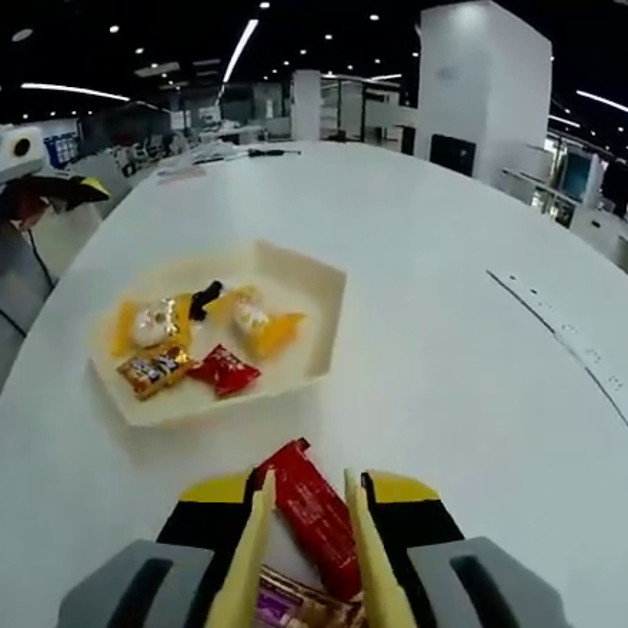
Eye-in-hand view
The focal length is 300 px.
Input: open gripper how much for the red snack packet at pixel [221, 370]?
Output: Roughly 25 mm.
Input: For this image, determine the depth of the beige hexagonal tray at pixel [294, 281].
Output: Roughly 276 mm.
